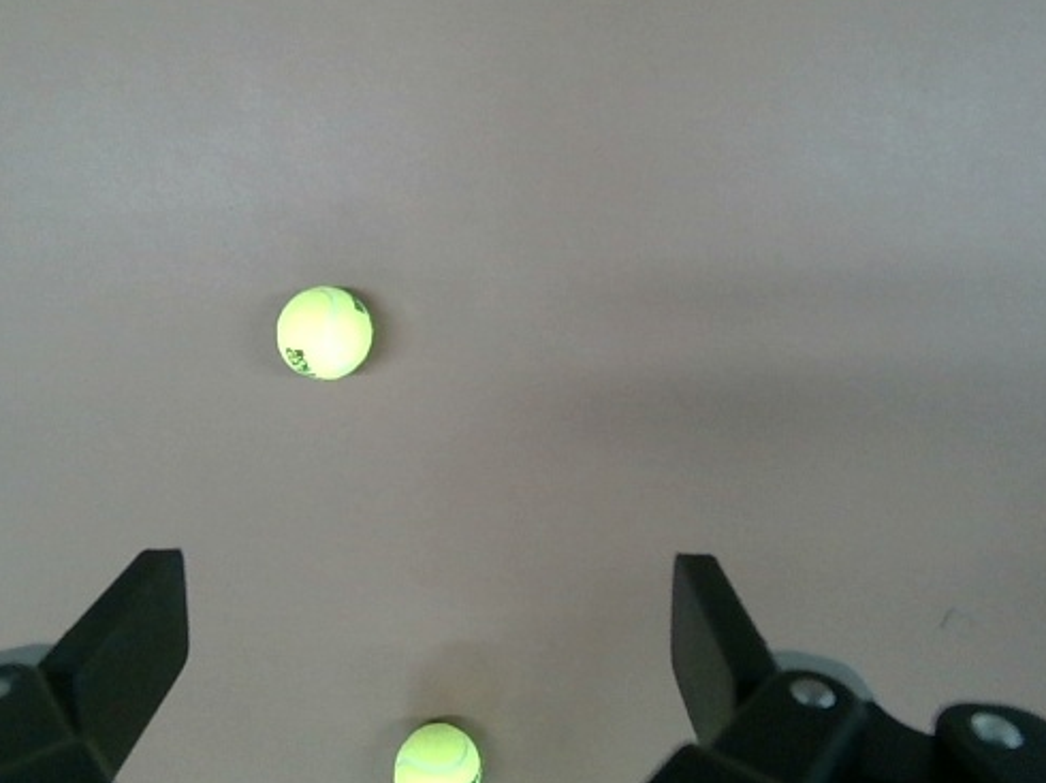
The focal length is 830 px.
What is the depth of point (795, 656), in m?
0.66
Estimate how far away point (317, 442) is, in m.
0.65
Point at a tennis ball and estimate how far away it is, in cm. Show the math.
Pixel: (325, 321)
Opposite edges: (278, 332), (372, 332)
Size in pixels = 372 - 278 = 94 px
Actual size ≈ 6.6 cm
Depth = focal length · actual size / size in pixels = 830 · 6.6 / 94 = 58.3 cm
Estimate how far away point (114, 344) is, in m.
0.64
